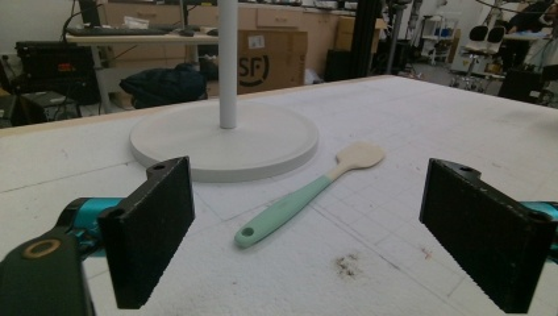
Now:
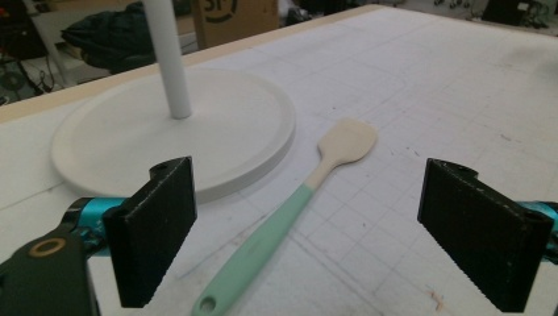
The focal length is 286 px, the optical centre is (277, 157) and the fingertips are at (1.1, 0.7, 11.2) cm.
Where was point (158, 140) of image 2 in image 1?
[210, 140]
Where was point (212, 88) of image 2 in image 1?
[252, 114]
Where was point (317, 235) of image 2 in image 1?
[333, 207]
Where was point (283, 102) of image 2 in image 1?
[309, 125]
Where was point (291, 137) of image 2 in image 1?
[315, 147]
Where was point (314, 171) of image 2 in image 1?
[332, 169]
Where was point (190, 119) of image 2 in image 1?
[234, 129]
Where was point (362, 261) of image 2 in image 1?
[368, 225]
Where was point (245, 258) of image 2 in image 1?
[276, 210]
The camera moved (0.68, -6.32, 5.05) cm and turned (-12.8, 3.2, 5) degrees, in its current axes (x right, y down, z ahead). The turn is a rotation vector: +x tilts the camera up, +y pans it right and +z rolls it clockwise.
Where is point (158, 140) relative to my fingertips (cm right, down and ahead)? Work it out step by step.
Same point in image 1: (210, 140)
Lens distortion: small
Corrected for the turn = (210, 140) rotated by (12.8, -3.2, -5) degrees = (186, 80)
Shift in y = 80 - 140 = -60 px
Pixels from centre = 80 - 157 = -77 px
Depth = (focal length · move down - pixels from centre · move ahead) / shift = (286 · (-6.32) - (-77) · 5.05) / (-60) = (-1807.52 - (-388.85)) / (-60) = -1418.67 / (-60) = 23.6 cm
Right of the camera = (x - centre x) · depth / focal length = (158 - 277) · 23.6 / 286 = -9.8 cm
Down from the camera = (y - centre y) · depth / focal length = (140 - 157) · 23.6 / 286 = -1.4 cm
Offset = (right, down, depth) - fingertips = (-9.8, -1.4, 23.6) - (1.1, 0.7, 11.2) = (-10.9, -2.1, 12.4) cm
Would closing now pinch that exact spot? no
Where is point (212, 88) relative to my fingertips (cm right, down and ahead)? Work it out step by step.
Same point in image 1: (252, 114)
Lens distortion: small
Corrected for the turn = (252, 114) rotated by (12.8, -3.2, -5) degrees = (227, 48)
Shift in y = 48 - 88 = -40 px
Pixels from centre = 48 - 157 = -109 px
Depth = (focal length · move down - pixels from centre · move ahead) / shift = (286 · (-6.32) - (-109) · 5.05) / (-40) = (-1807.52 - (-550.45)) / (-40) = -1257.07 / (-40) = 31.4 cm
Right of the camera = (x - centre x) · depth / focal length = (212 - 277) · 31.4 / 286 = -7.1 cm
Down from the camera = (y - centre y) · depth / focal length = (88 - 157) · 31.4 / 286 = -7.6 cm
Offset = (right, down, depth) - fingertips = (-7.1, -7.6, 31.4) - (1.1, 0.7, 11.2) = (-8.2, -8.3, 20.2) cm
Would closing now pinch that exact spot? no
